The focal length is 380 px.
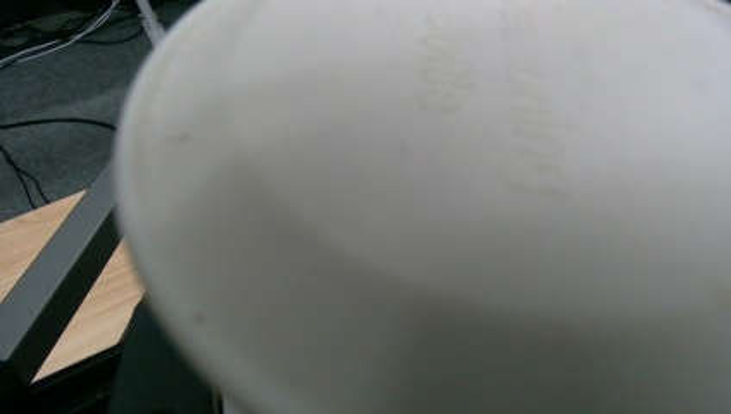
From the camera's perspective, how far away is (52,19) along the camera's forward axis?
184.5 centimetres

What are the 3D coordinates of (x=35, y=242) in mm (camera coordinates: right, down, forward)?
(-304, 32, 341)

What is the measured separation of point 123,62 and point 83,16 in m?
0.474

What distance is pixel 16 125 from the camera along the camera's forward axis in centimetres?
145.5

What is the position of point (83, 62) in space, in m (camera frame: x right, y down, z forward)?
(-1.280, -0.655, 1.683)

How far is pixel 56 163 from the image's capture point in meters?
1.362

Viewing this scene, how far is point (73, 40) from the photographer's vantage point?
1.757 meters

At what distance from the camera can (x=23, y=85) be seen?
157.9 centimetres

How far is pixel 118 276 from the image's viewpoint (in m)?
0.335

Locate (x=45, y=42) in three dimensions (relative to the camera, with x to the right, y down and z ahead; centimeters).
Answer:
(-150.2, -77.5, 174.5)

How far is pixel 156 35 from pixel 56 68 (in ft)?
1.464

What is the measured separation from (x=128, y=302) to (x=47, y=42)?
2.102 metres

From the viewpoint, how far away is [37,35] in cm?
177.0

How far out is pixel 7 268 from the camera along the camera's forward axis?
32.3cm

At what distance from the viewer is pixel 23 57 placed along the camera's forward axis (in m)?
1.678

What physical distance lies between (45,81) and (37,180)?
22.42 inches

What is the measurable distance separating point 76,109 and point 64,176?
360 millimetres
